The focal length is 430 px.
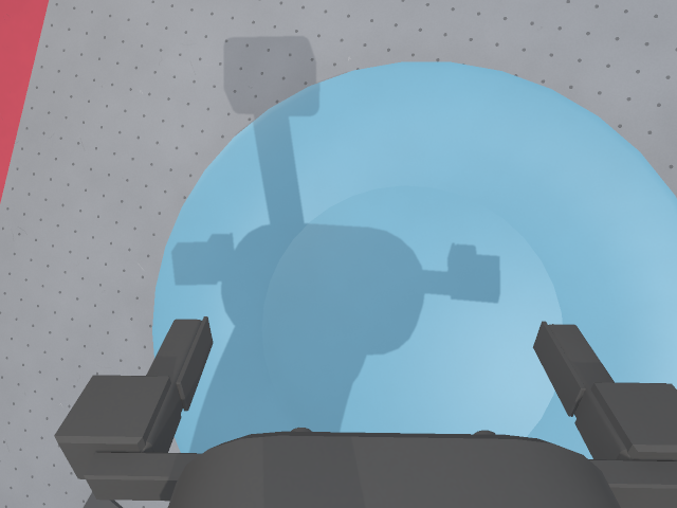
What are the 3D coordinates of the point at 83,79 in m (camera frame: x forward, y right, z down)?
(0.250, -0.149, -0.101)

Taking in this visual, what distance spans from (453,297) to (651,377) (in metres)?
0.086

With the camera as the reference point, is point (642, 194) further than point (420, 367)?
No

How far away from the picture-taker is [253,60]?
0.750 ft

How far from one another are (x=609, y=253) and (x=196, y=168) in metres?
0.207

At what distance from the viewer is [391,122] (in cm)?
20.1

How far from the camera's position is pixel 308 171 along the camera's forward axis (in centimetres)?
21.2

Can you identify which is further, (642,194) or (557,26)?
(557,26)

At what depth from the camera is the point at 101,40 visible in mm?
247

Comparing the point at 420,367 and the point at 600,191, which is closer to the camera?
the point at 600,191

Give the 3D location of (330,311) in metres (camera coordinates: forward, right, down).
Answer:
(0.217, -0.004, 0.029)

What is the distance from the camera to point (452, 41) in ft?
0.683

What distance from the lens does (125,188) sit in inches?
9.62

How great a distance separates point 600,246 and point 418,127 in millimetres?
95

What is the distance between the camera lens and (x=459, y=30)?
8.16 inches

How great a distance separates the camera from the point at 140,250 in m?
0.243

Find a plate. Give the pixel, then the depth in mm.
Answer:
[418, 259], 208 mm

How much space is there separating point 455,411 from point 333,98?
0.159 metres
